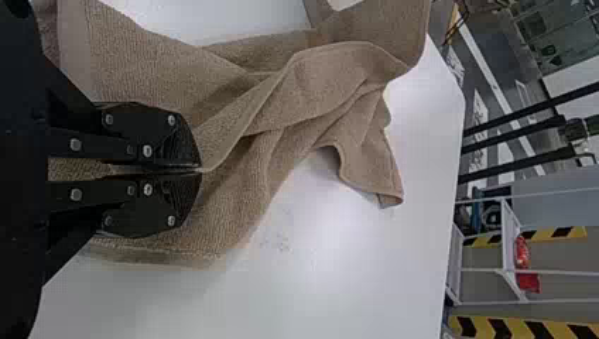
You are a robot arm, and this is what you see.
Prompt: what depth is the spot at pixel 198,297 at
Response: around 0.227m

Prompt: What's the camera depth reading for the spot at pixel 281,36?
Response: around 0.345m

Prompt: At what distance from the camera does the spot at pixel 312,170 appear?
Response: around 0.350m

Prompt: Calculate the distance from the spot at pixel 312,170 to the spot at pixel 548,226.
Response: around 2.331m

Prompt: Depth of the spot at pixel 382,219 from the viewer?
Response: around 0.415m

